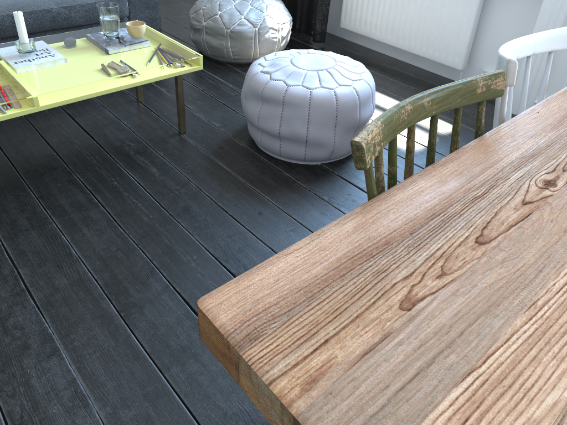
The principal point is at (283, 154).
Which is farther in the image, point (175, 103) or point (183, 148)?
point (175, 103)

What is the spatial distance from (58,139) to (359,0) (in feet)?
6.96

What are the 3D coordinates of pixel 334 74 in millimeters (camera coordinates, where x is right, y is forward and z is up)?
(219, 2088, 343)

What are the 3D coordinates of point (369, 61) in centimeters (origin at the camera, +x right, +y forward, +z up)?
(57, 327, 62)

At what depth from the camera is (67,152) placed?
2147 millimetres

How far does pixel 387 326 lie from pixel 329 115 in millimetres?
1472

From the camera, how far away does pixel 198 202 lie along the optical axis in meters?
1.90

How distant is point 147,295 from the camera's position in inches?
58.8

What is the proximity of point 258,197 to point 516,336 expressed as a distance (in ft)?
4.68

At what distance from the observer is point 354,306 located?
0.59 metres

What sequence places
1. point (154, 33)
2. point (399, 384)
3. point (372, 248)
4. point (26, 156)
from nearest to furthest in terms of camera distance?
point (399, 384) < point (372, 248) < point (26, 156) < point (154, 33)

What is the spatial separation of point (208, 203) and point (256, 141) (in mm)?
438

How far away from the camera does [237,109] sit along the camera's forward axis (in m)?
2.57

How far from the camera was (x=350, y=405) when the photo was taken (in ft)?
1.59

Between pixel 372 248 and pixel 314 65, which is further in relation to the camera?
pixel 314 65

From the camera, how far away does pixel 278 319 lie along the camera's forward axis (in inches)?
22.3

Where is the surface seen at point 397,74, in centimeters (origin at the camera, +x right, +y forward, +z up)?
(73, 310, 51)

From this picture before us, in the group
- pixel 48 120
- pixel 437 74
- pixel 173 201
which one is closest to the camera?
pixel 173 201

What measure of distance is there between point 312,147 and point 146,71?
0.77 m

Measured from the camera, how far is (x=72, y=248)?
1.67 metres

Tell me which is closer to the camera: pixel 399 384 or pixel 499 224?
pixel 399 384

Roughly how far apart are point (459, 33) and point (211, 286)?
83.8 inches

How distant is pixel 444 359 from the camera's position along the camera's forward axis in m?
0.54
